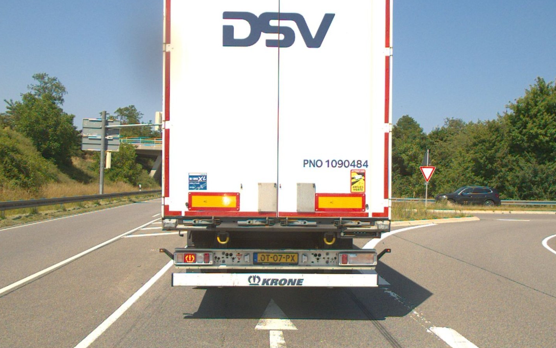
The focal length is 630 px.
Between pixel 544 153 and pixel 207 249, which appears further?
pixel 544 153

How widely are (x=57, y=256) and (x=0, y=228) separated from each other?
8988mm

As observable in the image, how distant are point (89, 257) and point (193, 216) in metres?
6.84

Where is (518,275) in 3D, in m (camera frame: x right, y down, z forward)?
(4.36, 1.75, 11.41)

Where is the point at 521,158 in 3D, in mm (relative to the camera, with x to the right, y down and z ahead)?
(20639, -1255, 53515)

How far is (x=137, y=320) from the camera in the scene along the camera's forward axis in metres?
6.95

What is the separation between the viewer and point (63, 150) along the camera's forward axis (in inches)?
2824

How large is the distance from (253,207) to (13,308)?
10.5 feet

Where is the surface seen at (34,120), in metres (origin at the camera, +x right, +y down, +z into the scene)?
(-26.56, -5.55, 68.74)

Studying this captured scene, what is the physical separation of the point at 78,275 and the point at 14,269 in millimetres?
1488

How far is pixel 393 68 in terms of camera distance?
7168 millimetres

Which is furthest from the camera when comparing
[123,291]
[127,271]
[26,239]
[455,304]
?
[26,239]

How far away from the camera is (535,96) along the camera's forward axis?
5299 centimetres

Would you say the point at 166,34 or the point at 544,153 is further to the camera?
the point at 544,153

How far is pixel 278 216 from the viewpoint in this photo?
273 inches

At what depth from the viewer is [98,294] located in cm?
881

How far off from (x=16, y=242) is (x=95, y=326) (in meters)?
10.4

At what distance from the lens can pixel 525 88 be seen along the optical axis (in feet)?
186

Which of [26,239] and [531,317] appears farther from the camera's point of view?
[26,239]

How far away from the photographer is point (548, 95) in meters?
53.5

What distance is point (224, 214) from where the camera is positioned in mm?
6953

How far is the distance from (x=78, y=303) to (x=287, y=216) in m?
3.19

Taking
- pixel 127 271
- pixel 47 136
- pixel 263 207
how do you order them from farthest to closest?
pixel 47 136 → pixel 127 271 → pixel 263 207
